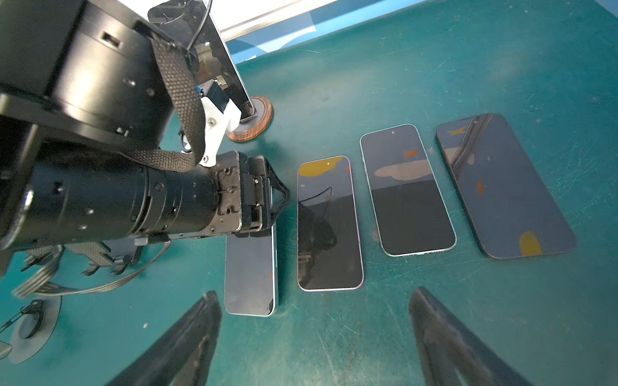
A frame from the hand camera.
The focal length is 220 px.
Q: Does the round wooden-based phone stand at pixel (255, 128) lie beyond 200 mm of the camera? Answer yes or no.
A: Yes.
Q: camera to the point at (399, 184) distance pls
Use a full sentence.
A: The depth of the point at (399, 184) is 250 mm.
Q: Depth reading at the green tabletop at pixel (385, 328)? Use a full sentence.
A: The green tabletop at pixel (385, 328) lies at roughly 198 mm from the camera.
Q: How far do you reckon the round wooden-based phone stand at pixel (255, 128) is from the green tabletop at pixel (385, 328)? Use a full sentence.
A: The straight-line distance between the round wooden-based phone stand at pixel (255, 128) and the green tabletop at pixel (385, 328) is 302 mm.
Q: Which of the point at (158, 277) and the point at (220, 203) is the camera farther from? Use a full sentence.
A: Between the point at (158, 277) and the point at (220, 203), the one lying at greater depth is the point at (158, 277).
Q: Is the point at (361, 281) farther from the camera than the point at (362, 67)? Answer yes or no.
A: No.
